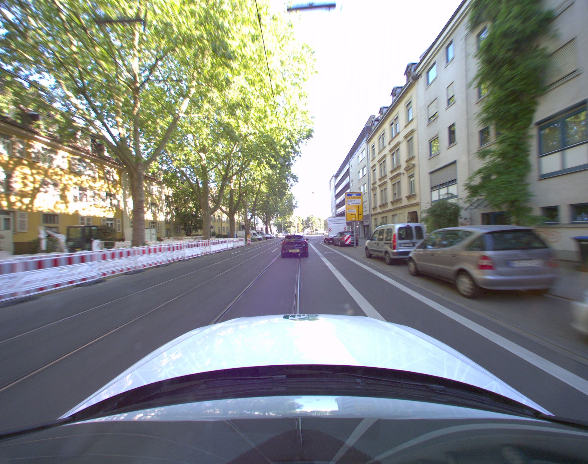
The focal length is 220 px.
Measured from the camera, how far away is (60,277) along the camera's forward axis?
7.97 metres

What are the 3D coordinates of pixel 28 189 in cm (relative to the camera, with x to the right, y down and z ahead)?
(-2210, -334, 1806)

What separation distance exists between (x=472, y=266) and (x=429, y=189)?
1498cm

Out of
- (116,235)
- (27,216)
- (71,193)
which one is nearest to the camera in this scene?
(27,216)

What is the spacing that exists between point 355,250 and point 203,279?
1175 cm

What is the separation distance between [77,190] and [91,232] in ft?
39.1

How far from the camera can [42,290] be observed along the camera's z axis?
6220 mm

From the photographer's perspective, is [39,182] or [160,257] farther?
[39,182]

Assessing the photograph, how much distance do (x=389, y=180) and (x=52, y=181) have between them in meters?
33.2

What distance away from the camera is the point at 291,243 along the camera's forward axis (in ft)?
42.6

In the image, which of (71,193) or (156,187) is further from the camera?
(156,187)

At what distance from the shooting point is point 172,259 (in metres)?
12.7

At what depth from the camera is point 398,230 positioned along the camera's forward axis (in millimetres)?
9211

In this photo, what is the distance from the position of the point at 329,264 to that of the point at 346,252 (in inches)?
233

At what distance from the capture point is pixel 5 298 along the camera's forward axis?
551cm

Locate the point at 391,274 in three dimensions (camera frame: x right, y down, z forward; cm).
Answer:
(329, 150, 773)

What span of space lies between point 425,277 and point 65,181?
3027 cm

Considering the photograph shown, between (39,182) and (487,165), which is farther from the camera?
(39,182)

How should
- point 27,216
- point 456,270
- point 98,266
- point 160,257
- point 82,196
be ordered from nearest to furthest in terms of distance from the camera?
1. point 456,270
2. point 98,266
3. point 160,257
4. point 27,216
5. point 82,196

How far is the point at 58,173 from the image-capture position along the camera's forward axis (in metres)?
20.3

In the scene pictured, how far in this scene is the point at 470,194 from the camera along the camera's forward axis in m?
11.0

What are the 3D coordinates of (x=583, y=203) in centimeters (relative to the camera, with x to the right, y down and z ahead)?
(1059, -101, 817)

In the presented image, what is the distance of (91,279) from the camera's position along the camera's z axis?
7682 millimetres
